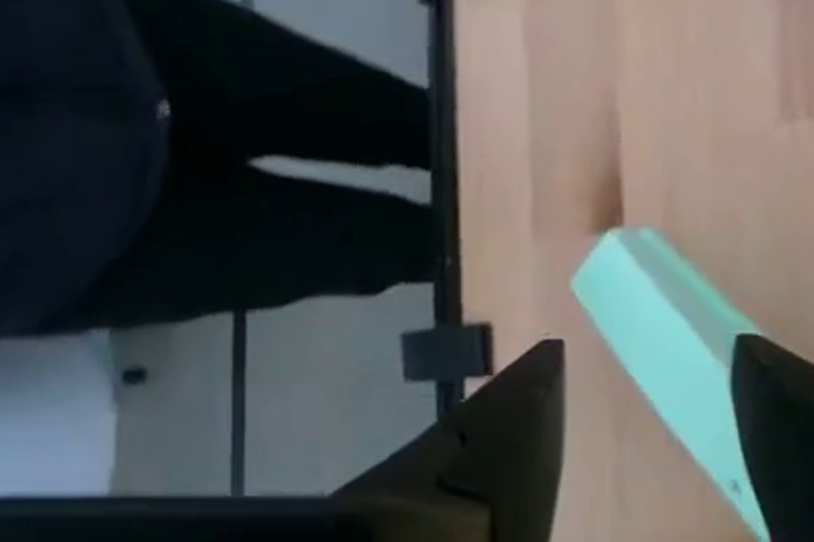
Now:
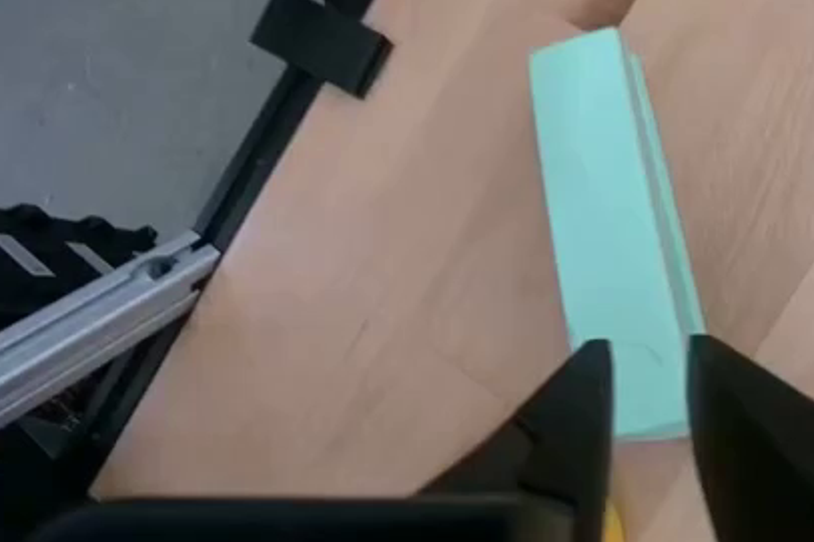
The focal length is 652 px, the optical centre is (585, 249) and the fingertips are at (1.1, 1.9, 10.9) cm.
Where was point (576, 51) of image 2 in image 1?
[598, 259]
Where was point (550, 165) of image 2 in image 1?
[629, 361]
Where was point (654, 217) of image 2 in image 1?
[710, 349]
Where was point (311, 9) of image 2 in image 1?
[428, 334]
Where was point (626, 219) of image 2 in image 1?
[696, 363]
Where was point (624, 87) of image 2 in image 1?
[638, 267]
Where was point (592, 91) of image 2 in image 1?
[622, 282]
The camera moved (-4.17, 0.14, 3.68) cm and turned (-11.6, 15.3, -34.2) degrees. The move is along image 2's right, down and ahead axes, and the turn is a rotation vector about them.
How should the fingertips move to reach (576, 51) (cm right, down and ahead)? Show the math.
Same point in image 1: (598, 259)
Lens distortion: small
Corrected for the turn = (598, 259) rotated by (11.6, -15.3, 34.2) degrees = (461, 84)
Disparity in x = 461 − 576 = -115 px
Pixels from centre = 461 − 585 = -124 px
Depth = (focal length × move right − pixels from centre × move ahead) ÷ disparity = (652 × (-4.17) − (-124) × 3.68) ÷ (-115) = (-2718.84 − (-456.32)) ÷ (-115) = -2262.52 ÷ (-115) = 19.7 cm
Right of the camera = (x − centre x) × depth ÷ focal length = (576 − 585) × 19.7 ÷ 652 = -0.3 cm
Down from the camera = (y − centre y) × depth ÷ focal length = (51 − 249) × 19.7 ÷ 652 = -6.0 cm
Offset = (right, down, depth) − fingertips = (-0.3, -6.0, 19.7) − (1.1, 1.9, 10.9) = (-1.4, -7.9, 8.8) cm
Between the fingers? no
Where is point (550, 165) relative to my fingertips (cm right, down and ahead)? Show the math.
Same point in image 1: (629, 361)
Lens distortion: small
Corrected for the turn = (629, 361) rotated by (11.6, -15.3, 34.2) degrees = (430, 190)
Disparity in x = 430 − 550 = -120 px
Pixels from centre = 430 − 585 = -155 px
Depth = (focal length × move right − pixels from centre × move ahead) ÷ disparity = (652 × (-4.17) − (-155) × 3.68) ÷ (-120) = (-2718.84 − (-570.4)) ÷ (-120) = -2148.44 ÷ (-120) = 17.9 cm
Right of the camera = (x − centre x) × depth ÷ focal length = (550 − 585) × 17.9 ÷ 652 = -1.0 cm
Down from the camera = (y − centre y) × depth ÷ focal length = (165 − 249) × 17.9 ÷ 652 = -2.3 cm
Offset = (right, down, depth) − fingertips = (-1.0, -2.3, 17.9) − (1.1, 1.9, 10.9) = (-2.1, -4.2, 7.0) cm
Between the fingers? no
